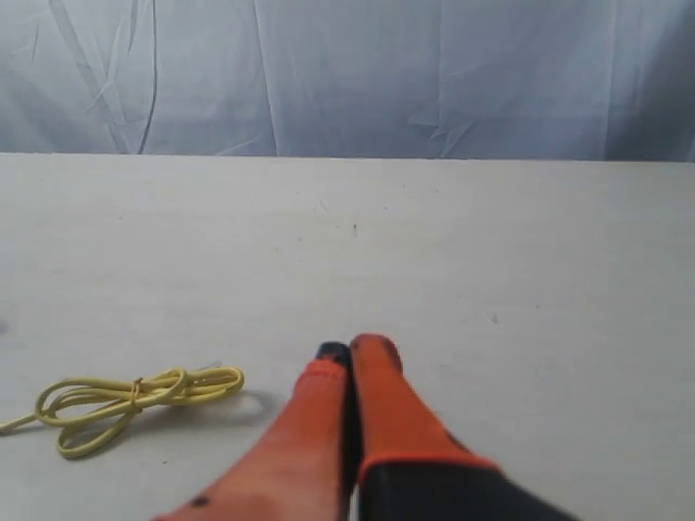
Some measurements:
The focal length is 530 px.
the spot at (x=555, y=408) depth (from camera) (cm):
33.8
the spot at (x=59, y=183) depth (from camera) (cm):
66.2
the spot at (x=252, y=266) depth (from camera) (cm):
49.0
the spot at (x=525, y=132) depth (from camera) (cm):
74.6
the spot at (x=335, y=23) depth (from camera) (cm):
72.8
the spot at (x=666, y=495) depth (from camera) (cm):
28.7
